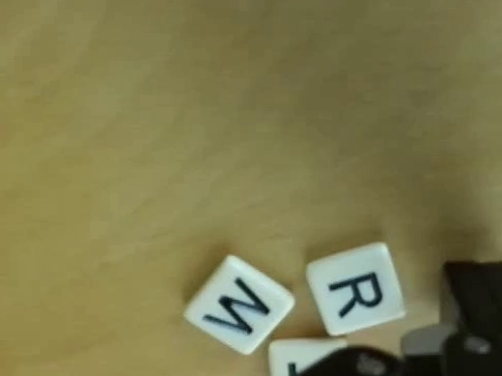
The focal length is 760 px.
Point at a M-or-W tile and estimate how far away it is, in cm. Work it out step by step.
Location: (239, 304)
Opposite edges: (205, 282), (273, 330)
Span in the image = √((273 - 205)² + (330 - 282)²) = 83 px
True span ≈ 1.9 cm
Distance from the camera = focal length · true span / span in the image = 760 · 1.9 / 83 = 17.4 cm
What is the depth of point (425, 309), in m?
0.18
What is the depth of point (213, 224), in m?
0.16
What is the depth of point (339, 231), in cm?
16.6
